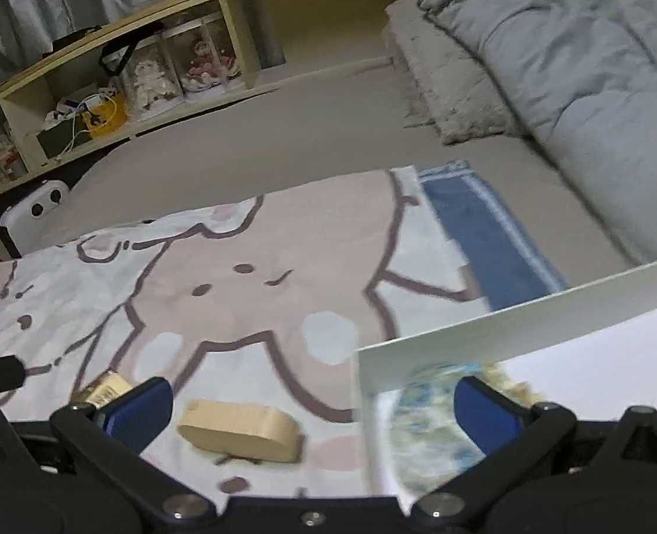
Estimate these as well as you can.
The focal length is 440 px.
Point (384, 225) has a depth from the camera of forty-five centimetres.
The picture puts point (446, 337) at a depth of twenty-eight centimetres.
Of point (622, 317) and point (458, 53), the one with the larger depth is point (458, 53).
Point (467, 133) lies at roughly sixty-three centimetres from the camera.
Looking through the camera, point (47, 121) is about one hundred seven centimetres away.
